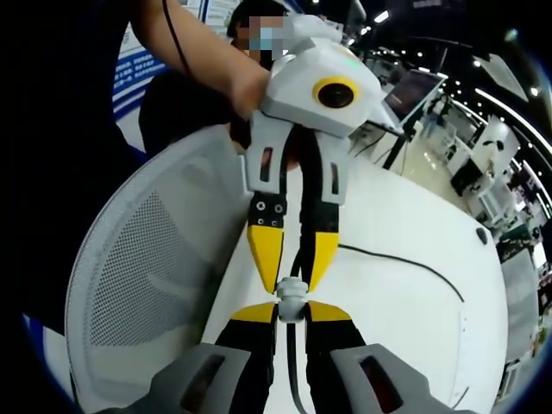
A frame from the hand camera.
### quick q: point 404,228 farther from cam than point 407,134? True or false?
false

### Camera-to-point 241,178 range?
roughly 33.0 centimeters

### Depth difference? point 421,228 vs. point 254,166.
roughly 28.1 centimeters

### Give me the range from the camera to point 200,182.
roughly 25.5 centimeters

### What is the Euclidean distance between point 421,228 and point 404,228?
roughly 8.0 centimeters

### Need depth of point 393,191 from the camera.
roughly 47.2 centimeters

